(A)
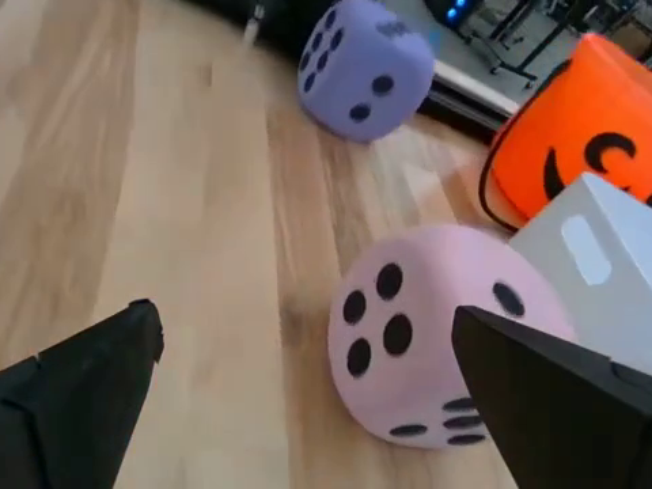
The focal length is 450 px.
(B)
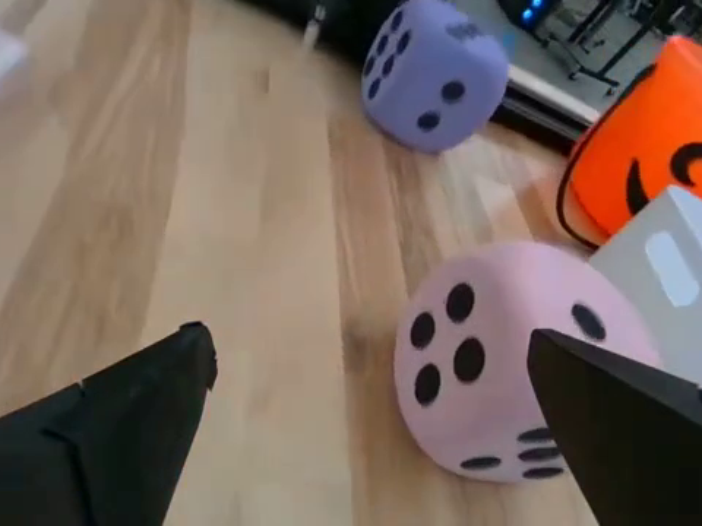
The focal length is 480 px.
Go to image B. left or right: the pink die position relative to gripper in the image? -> right
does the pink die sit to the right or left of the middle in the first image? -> right
